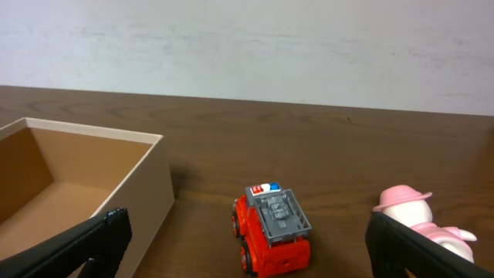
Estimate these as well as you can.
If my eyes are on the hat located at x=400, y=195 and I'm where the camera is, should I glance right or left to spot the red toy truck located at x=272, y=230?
left
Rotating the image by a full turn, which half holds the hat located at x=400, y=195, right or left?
right
